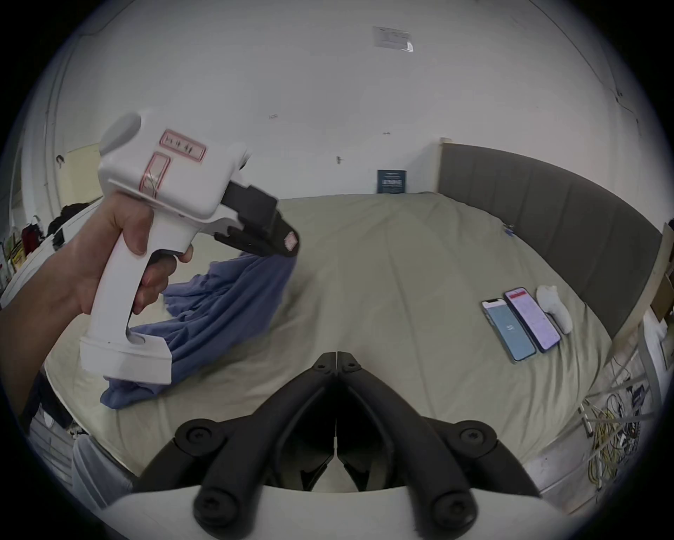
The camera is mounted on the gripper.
How far off is the surface at (321, 206) from the surface at (429, 326)? Answer: About 67.5 centimeters apart.
Tell me how far into the scene the surface at (454, 362) sits, measured from the camera. Answer: About 24.5 centimeters.
I want to know how far the surface at (454, 362) is from the surface at (250, 120). Answer: It comes to 129.5 centimeters.
So how far away from us is the surface at (321, 206) in this picture? Answer: Roughly 82.6 centimeters.
which of the surface at (411, 287) and the surface at (429, 326) does the camera see from farther away Answer: The surface at (411, 287).
From the camera, how far is the surface at (204, 119)? Answer: Roughly 76.3 centimeters from the viewpoint.
Estimate how far from the lens the surface at (250, 120) is. Answer: About 82.4 centimeters from the camera.
